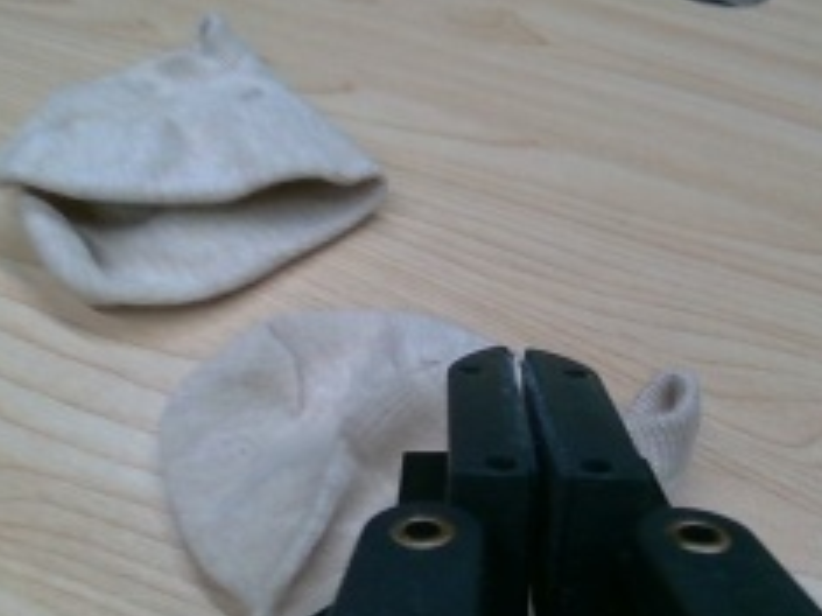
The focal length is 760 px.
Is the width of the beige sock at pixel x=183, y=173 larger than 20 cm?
no
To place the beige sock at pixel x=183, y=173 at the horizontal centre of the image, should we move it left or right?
right
